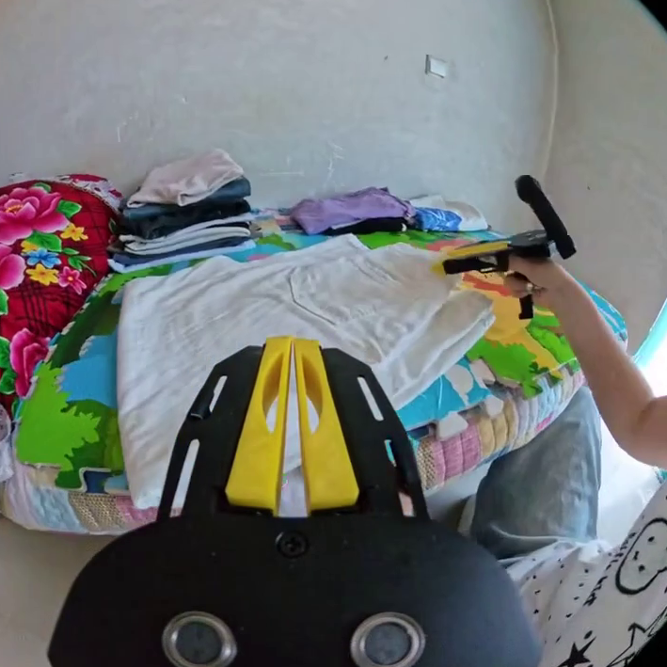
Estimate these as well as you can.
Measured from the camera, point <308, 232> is 92 centimetres away.
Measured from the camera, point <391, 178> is 132 centimetres away.
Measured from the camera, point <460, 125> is 120 centimetres away.
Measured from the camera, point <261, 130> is 95 centimetres away.
